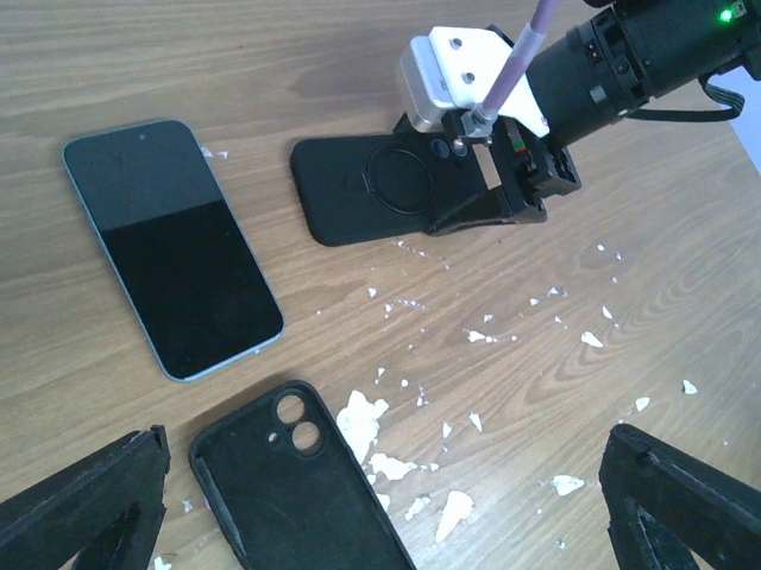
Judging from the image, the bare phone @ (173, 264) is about 5.8 inches long.
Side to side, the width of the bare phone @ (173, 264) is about 2.8 inches.
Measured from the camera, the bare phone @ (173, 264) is 10.1 inches away.
